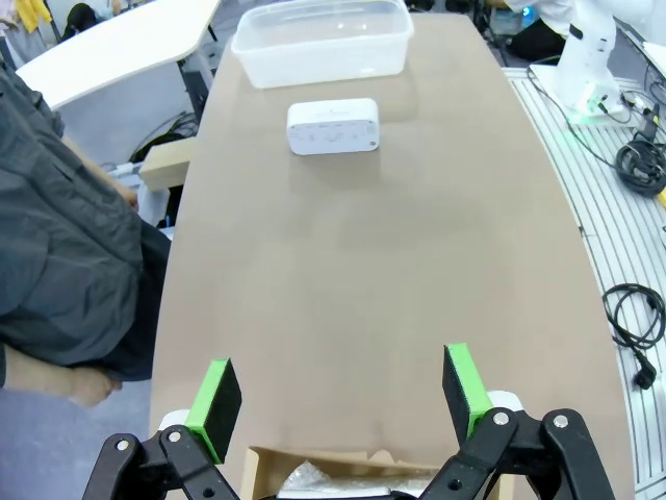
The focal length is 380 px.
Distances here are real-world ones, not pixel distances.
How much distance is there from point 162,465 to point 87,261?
0.58m

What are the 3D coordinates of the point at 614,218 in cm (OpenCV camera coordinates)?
(56.7, -7.7, 62.0)

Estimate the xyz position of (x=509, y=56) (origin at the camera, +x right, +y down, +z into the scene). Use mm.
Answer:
(1146, -1313, 2072)

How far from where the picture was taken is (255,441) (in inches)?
15.29

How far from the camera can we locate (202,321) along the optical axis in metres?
0.47

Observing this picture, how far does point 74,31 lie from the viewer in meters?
2.89

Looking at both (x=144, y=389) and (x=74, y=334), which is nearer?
(x=74, y=334)

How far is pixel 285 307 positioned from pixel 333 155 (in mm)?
253

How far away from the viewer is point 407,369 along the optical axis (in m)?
0.41

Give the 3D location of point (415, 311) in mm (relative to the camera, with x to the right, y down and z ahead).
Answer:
(96, 67, 443)

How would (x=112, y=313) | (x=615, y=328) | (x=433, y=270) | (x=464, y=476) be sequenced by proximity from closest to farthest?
(x=464, y=476) < (x=433, y=270) < (x=615, y=328) < (x=112, y=313)

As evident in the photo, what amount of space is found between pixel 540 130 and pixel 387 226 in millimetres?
522

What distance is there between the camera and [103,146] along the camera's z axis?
2128 mm

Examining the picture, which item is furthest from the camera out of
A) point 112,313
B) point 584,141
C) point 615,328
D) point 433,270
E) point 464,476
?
point 584,141

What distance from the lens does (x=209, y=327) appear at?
461 millimetres

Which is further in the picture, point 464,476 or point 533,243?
point 533,243

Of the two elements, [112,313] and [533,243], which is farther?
[112,313]

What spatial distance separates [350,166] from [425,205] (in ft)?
0.43

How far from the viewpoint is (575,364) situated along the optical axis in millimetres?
385

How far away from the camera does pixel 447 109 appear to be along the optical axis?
1.976 feet

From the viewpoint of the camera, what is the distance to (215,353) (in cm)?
44.3

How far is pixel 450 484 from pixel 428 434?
34.0cm

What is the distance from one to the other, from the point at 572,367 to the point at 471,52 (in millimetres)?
639
